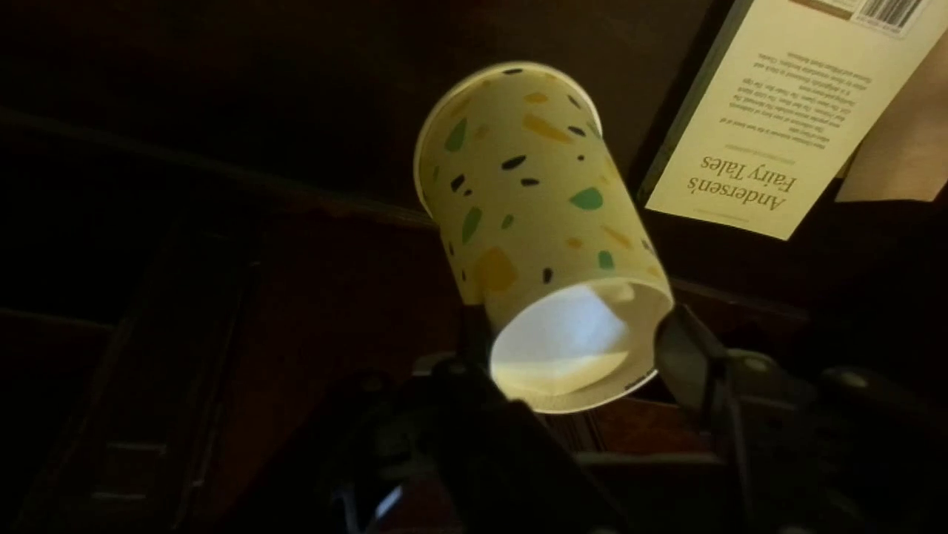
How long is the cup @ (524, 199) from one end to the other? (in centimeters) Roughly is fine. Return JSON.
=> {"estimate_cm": 13}
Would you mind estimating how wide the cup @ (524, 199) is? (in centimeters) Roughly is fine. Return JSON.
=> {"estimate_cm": 6}
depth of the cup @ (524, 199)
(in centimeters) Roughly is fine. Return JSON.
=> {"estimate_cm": 17}
